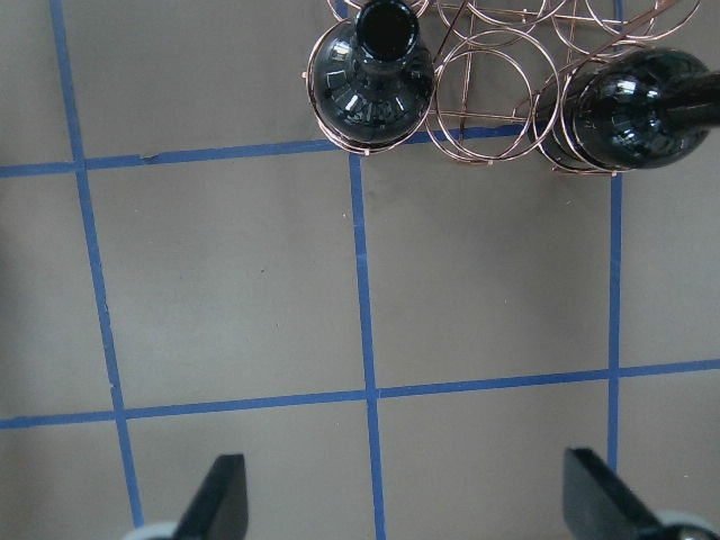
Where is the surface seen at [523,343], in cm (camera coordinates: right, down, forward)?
(15.1, 7.5, 50.2)

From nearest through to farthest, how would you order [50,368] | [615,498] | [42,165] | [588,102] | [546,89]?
[615,498] < [588,102] < [546,89] < [42,165] < [50,368]

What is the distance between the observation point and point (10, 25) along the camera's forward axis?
439 millimetres

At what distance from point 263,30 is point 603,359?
1.437 feet

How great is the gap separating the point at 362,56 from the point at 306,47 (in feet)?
0.840

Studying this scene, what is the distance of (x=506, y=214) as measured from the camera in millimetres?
479

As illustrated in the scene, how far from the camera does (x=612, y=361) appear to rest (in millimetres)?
508

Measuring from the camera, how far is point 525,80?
42.3cm

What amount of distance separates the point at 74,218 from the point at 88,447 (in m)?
0.225

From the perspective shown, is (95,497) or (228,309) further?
(95,497)

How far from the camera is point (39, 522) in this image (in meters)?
0.524

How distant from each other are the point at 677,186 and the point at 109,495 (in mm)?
626

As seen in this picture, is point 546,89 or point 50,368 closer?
point 546,89

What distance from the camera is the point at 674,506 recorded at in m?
0.538

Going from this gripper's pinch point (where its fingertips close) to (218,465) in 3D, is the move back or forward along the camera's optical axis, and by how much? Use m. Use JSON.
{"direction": "back", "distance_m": 0.024}

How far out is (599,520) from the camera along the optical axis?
123 millimetres

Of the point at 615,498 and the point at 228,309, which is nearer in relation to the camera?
the point at 615,498

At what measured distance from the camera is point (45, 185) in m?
0.464

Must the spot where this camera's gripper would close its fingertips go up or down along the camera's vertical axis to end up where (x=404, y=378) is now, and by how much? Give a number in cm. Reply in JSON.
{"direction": "down", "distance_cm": 4.9}

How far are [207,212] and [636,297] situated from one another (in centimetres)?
41.1

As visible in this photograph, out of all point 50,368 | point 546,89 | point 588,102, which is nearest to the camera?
point 588,102

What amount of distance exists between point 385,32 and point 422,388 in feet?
1.215

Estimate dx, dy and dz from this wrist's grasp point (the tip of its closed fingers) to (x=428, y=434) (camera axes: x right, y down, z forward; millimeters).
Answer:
(50, 107, 357)

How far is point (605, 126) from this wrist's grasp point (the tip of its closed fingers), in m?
0.254

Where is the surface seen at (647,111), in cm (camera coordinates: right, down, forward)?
(15.9, -8.8, 29.4)

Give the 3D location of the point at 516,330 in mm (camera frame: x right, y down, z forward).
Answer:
(144, 61, 500)

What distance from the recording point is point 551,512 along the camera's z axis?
536 mm
